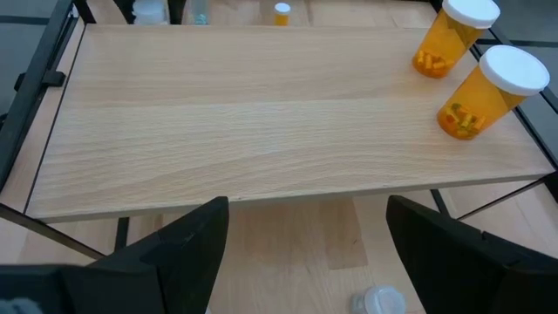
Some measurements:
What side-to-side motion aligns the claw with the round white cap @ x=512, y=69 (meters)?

0.149 m right.

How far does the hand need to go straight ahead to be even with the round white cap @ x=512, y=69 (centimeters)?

Roughly 10.5 cm ahead of the tips.

